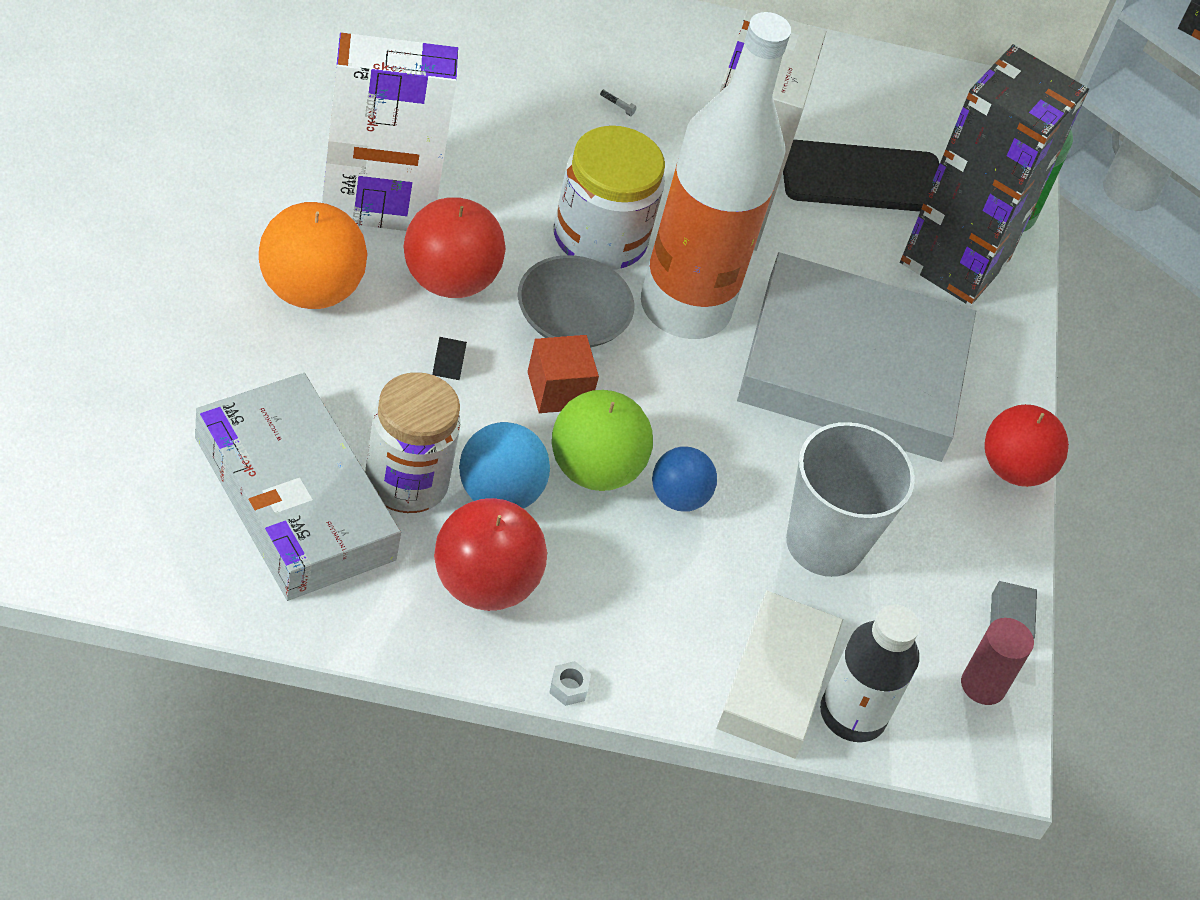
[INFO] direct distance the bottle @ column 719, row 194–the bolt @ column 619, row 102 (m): 0.30
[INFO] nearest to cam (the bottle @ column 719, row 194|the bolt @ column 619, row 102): bottle
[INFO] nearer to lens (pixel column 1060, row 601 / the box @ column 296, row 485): box @ column 296, row 485
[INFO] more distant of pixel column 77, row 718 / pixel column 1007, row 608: pixel column 77, row 718
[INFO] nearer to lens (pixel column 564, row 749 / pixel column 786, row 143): pixel column 786, row 143
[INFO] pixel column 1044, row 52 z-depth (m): 2.07
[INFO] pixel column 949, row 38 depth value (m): 2.07
